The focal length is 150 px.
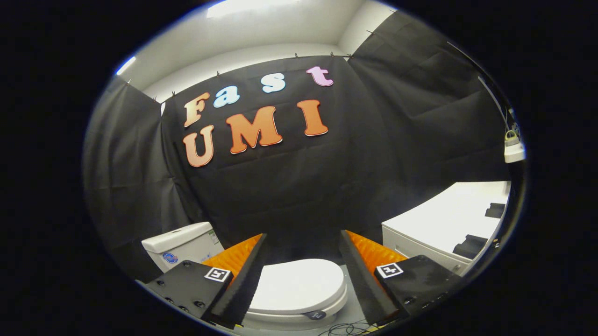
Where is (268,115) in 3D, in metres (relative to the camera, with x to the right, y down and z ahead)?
(-0.267, -0.535, 1.096)

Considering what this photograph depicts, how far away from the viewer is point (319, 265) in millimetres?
512

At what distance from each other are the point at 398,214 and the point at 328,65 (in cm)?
173.4

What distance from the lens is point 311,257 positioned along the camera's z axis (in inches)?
43.27

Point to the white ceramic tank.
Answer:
[182, 244]

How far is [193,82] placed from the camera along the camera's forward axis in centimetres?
111.3

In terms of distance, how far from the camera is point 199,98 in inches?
42.65

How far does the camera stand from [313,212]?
1.101m

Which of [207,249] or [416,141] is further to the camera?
[416,141]

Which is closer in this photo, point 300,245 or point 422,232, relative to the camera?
point 422,232

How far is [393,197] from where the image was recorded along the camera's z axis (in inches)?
43.31

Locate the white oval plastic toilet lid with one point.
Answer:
(299, 285)

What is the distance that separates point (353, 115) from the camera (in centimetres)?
111.0

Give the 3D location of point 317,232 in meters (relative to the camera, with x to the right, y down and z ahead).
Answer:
(0.115, 0.516, 1.100)

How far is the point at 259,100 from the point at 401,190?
4.806ft

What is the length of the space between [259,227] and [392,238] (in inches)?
37.66

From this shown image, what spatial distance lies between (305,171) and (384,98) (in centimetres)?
97.3

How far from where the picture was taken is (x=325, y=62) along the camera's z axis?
3.652ft

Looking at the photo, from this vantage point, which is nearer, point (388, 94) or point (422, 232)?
point (422, 232)
